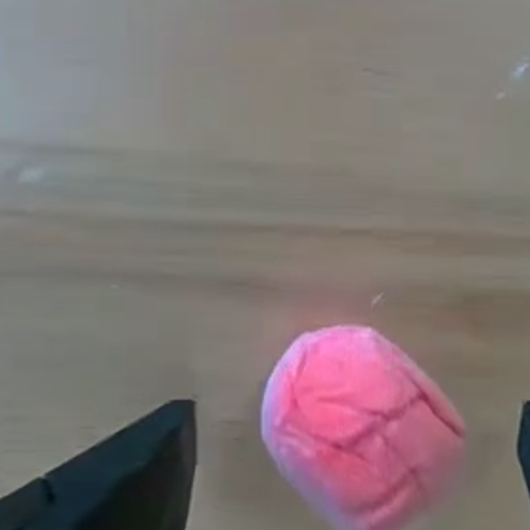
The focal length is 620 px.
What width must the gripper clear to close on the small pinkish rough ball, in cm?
around 3 cm
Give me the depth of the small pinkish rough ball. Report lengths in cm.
around 9 cm
